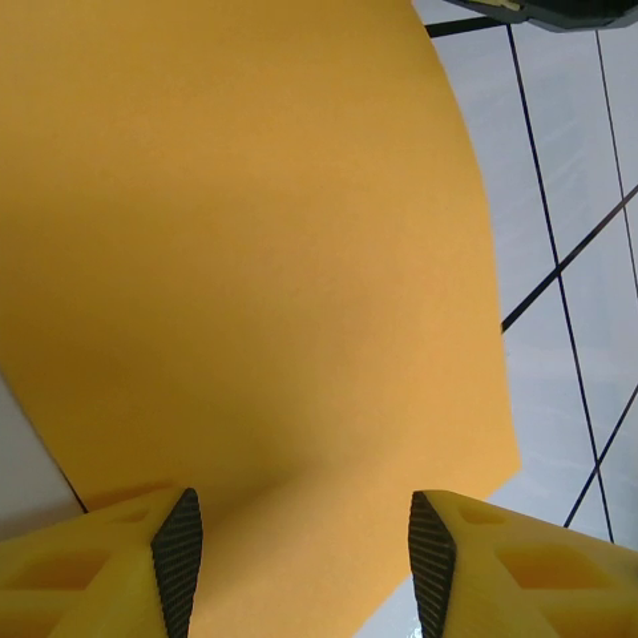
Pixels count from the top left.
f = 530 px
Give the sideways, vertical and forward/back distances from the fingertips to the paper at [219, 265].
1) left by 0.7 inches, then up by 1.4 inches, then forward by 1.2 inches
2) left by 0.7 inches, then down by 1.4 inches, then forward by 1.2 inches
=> 1
